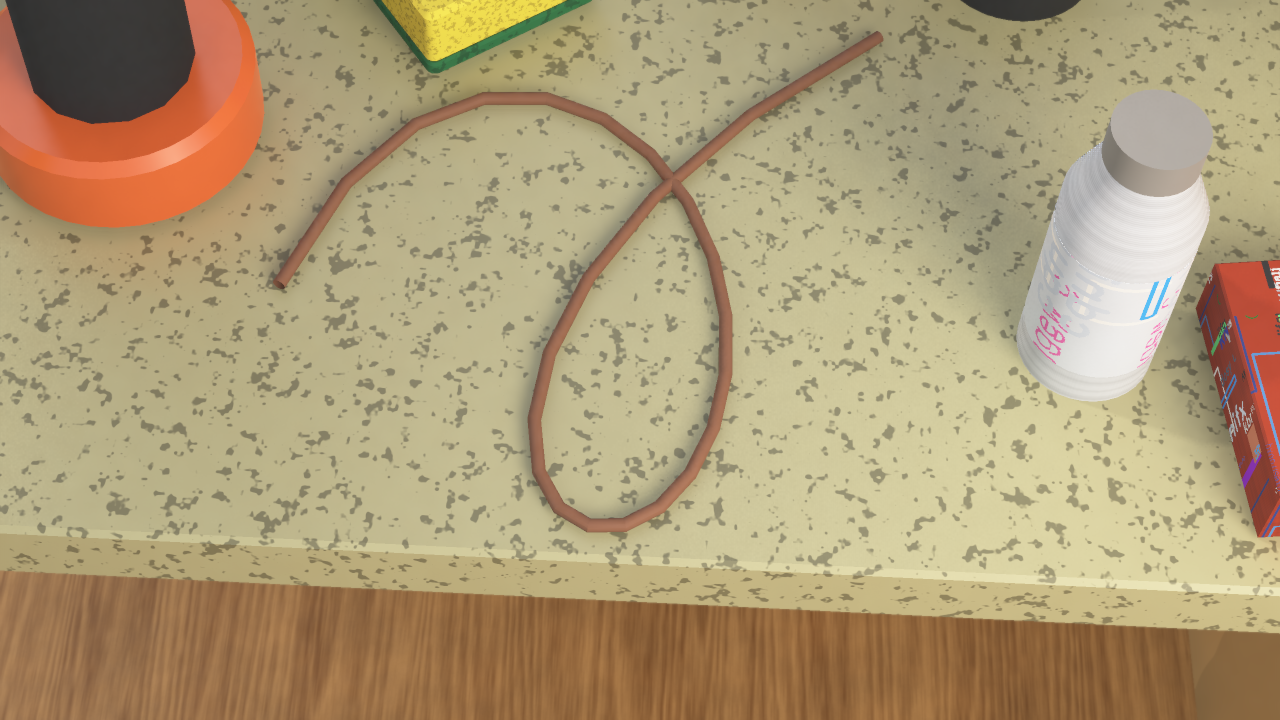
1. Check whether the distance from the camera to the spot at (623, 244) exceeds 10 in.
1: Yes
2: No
1: Yes
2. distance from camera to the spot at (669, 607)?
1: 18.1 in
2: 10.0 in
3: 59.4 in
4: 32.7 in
3: 59.4 in
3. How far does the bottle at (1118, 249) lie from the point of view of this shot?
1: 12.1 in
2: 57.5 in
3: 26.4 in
3: 26.4 in
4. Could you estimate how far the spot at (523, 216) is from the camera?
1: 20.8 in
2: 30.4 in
2: 30.4 in
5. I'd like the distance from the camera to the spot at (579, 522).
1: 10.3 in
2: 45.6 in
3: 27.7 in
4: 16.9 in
3: 27.7 in
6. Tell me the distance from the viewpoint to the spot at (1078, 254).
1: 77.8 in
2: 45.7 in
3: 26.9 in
3: 26.9 in
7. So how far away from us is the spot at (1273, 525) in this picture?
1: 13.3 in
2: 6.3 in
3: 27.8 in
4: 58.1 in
3: 27.8 in
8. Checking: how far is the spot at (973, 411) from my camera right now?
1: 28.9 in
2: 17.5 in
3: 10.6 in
1: 28.9 in
